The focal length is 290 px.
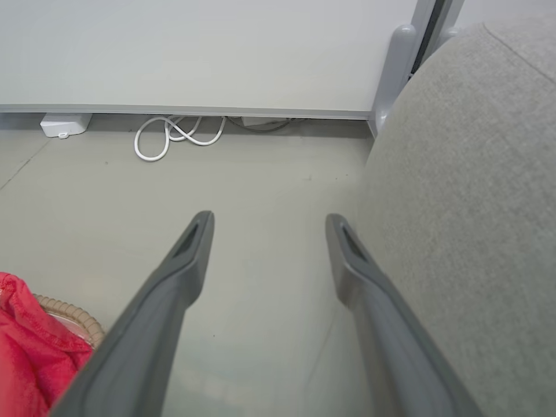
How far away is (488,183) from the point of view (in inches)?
5.52

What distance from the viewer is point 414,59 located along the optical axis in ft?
1.701

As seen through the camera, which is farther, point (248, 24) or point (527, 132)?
point (248, 24)

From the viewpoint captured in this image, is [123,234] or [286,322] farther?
[123,234]

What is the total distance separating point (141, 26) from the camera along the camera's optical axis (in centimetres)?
47.6

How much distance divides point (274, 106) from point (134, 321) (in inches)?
22.71

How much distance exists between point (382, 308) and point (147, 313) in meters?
0.056

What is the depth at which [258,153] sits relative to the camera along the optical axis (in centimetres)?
62.1

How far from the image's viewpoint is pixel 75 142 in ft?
2.082

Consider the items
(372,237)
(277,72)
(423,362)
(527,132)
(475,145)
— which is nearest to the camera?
(423,362)

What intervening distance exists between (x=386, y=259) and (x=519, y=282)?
12.5cm

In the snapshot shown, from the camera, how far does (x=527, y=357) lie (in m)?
0.103

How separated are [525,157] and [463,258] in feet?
0.179

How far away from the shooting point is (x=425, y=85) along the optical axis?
0.727ft

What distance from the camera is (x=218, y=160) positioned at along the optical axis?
60.1 cm

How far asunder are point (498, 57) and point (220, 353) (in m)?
0.392

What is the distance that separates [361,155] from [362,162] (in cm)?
2.3

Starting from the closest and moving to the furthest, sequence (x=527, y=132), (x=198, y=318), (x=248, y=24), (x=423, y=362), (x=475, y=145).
(x=423, y=362) → (x=527, y=132) → (x=475, y=145) → (x=198, y=318) → (x=248, y=24)

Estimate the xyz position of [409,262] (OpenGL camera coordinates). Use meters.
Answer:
(0.090, -0.037, -0.196)

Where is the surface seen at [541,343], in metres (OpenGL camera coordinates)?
(0.096, -0.049, -0.100)

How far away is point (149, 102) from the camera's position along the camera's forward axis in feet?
1.930

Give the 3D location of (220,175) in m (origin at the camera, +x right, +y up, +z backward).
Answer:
(-0.116, 0.066, -0.569)

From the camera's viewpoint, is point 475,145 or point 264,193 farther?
point 264,193
